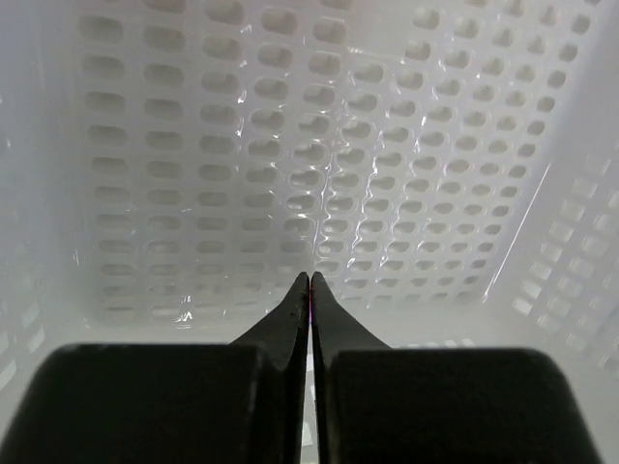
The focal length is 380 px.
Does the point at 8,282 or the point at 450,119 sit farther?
the point at 450,119

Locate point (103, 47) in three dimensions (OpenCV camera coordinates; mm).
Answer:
(-61, -55, 109)

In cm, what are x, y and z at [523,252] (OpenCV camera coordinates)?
(11.2, 0.9, 19.9)

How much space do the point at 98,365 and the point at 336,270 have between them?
147 mm

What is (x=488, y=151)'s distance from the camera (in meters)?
0.166

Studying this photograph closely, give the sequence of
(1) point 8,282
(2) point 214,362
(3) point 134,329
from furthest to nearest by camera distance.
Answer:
1. (3) point 134,329
2. (1) point 8,282
3. (2) point 214,362

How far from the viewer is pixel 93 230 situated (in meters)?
0.137

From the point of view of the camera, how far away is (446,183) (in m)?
0.169

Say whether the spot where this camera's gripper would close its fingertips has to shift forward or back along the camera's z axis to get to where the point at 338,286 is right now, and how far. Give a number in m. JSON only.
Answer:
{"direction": "forward", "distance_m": 0.033}

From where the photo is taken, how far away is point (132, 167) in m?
0.129

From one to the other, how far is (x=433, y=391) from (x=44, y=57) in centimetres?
13.1

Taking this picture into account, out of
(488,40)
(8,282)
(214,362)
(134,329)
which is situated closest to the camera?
(214,362)

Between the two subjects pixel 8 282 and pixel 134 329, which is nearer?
pixel 8 282

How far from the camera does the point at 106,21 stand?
0.347 feet

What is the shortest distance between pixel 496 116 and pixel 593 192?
5.9cm

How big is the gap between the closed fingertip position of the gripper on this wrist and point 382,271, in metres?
0.051

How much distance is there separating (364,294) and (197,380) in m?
0.161

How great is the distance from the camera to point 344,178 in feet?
0.503

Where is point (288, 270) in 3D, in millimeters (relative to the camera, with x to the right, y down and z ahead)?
(-11, 16, 170)

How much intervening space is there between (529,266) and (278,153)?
0.484 feet

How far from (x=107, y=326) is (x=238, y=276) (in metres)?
0.057

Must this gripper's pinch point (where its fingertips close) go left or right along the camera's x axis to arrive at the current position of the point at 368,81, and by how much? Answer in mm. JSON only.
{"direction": "right", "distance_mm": 22}

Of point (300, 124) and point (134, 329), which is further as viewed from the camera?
point (134, 329)

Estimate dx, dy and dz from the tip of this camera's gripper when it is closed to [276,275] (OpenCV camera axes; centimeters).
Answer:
(-1.5, 0.1, 2.1)

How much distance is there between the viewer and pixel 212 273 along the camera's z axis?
0.160 metres

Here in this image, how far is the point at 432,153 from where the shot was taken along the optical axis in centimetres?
15.9

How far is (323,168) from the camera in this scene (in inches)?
5.85
